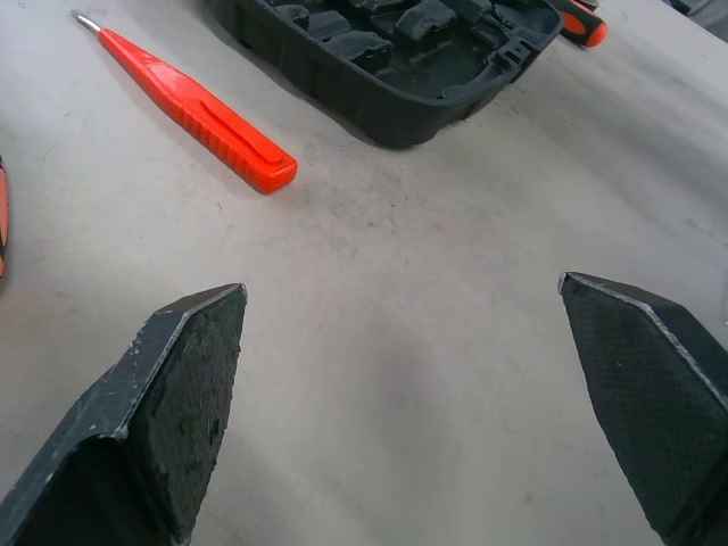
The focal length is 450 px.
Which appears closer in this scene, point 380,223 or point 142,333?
point 142,333

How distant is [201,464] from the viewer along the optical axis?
0.074 metres

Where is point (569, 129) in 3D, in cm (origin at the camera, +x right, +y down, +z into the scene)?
(12.8, -9.1, 28.0)

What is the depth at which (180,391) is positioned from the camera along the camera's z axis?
2.60 inches

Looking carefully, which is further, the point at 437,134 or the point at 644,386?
the point at 437,134

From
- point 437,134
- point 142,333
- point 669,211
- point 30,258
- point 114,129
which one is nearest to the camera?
point 142,333

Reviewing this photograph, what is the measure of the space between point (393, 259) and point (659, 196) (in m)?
0.206

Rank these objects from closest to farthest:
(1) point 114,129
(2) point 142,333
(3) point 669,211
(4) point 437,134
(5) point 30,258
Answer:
(2) point 142,333 < (5) point 30,258 < (1) point 114,129 < (4) point 437,134 < (3) point 669,211

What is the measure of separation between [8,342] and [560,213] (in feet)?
0.721

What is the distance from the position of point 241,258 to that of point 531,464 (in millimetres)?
107

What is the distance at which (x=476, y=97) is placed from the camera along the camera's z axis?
0.683 ft

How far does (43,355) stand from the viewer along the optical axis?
10.4cm

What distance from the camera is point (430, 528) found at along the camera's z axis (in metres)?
0.113

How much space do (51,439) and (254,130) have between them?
0.433 feet

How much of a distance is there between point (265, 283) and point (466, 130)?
15.0 cm

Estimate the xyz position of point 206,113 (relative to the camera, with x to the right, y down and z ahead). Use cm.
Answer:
(-5.8, -5.8, 16.3)

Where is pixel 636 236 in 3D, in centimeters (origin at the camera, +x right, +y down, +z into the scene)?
(14.3, -1.9, 23.5)

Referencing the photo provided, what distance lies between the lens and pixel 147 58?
0.553ft

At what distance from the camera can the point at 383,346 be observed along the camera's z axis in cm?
13.9

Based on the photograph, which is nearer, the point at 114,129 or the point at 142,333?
the point at 142,333

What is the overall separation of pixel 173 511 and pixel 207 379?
0.069 feet

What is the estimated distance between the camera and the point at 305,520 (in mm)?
104

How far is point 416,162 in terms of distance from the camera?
202mm
